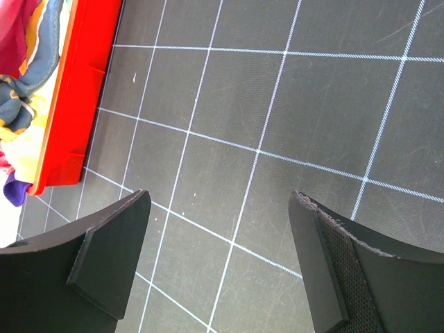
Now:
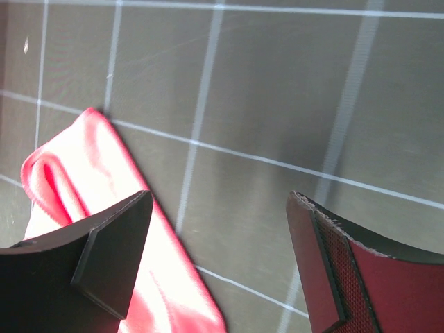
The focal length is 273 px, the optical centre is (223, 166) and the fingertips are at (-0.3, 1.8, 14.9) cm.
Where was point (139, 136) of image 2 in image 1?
[214, 145]
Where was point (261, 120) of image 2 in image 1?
[312, 135]
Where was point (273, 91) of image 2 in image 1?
[323, 114]
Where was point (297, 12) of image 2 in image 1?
[346, 57]
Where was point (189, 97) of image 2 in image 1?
[257, 117]
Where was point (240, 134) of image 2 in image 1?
[295, 145]
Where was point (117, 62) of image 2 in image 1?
[202, 90]
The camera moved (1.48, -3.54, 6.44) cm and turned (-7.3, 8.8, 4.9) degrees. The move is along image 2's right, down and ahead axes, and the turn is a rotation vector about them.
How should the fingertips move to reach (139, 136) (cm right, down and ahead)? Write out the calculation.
In image 1: (214, 145)
Lens distortion: small
Without the rotation = (214, 145) rotated by (7.3, -8.8, -4.9) degrees = (168, 111)
Parallax in x = 168 - 139 = 29 px
Pixels from centre = 168 - 223 = -55 px
Depth = (focal length * move right - pixels from centre * move ahead) / parallax = (273 * 1.48 - (-55) * 6.44) / 29 = (404.04 - (-354.2)) / 29 = 758.24 / 29 = 26.1 cm
Right of the camera = (x - centre x) * depth / focal length = (139 - 223) * 26.1 / 273 = -8.0 cm
Down from the camera = (y - centre y) * depth / focal length = (136 - 166) * 26.1 / 273 = -2.9 cm
From the fingertips = (right, down, depth) - fingertips = (-8.0, -2.9, 26.1) - (-0.3, 1.8, 14.9) = (-7.7, -4.7, 11.2) cm
Would the fingertips close on that exact spot? no
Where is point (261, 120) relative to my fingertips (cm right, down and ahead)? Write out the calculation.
In image 1: (312, 135)
Lens distortion: small
Without the rotation = (312, 135) rotated by (7.3, -8.8, -4.9) degrees = (265, 95)
Parallax in y = 95 - 120 = -25 px
Pixels from centre = 95 - 166 = -71 px
Depth = (focal length * move down - pixels from centre * move ahead) / parallax = (273 * (-3.54) - (-71) * 6.44) / (-25) = (-966.42 - (-457.24)) / (-25) = -509.18 / (-25) = 20.4 cm
Right of the camera = (x - centre x) * depth / focal length = (261 - 223) * 20.4 / 273 = 2.8 cm
Down from the camera = (y - centre y) * depth / focal length = (120 - 166) * 20.4 / 273 = -3.4 cm
From the fingertips = (right, down, depth) - fingertips = (2.8, -3.4, 20.4) - (-0.3, 1.8, 14.9) = (3.1, -5.2, 5.5) cm
Would the fingertips close on that exact spot? no
